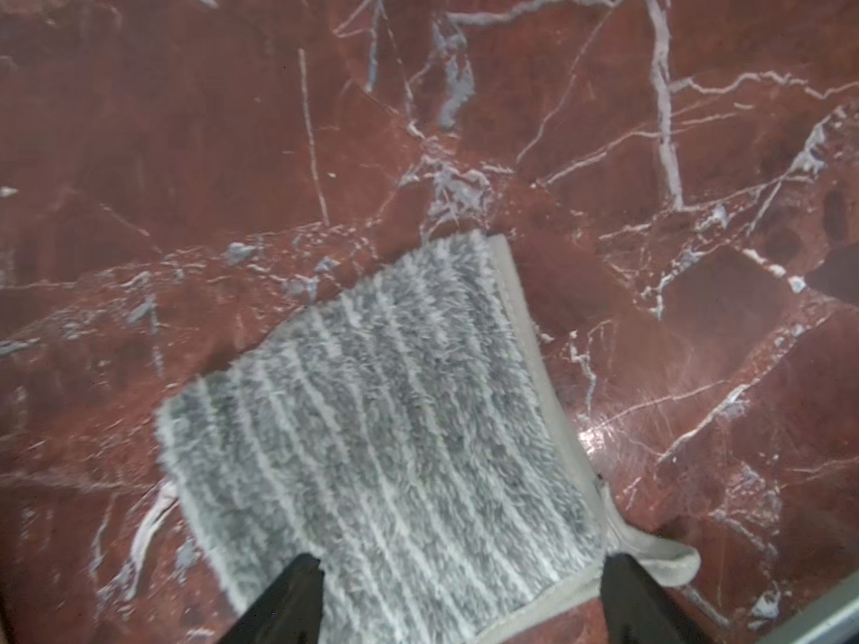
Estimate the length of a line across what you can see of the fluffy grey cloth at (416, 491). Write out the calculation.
Actual size ~ 12.6 cm
Edge pixels: (316, 305), (498, 642)
Size in the image = sqrt((498 - 316)**2 + (642 - 305)**2) = 383 px
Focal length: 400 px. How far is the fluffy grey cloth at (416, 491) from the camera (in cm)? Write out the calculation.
Distance from the camera = focal length * actual size / size in the image = 400 * 12.6 / 383 = 13.2 cm
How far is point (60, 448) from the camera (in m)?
0.150
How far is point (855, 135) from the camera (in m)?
0.155
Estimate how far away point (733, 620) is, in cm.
16.1
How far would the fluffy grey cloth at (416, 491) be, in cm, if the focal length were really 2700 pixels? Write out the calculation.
Distance from the camera = focal length * actual size / size in the image = 2700 * 12.6 / 383 = 88.8 cm
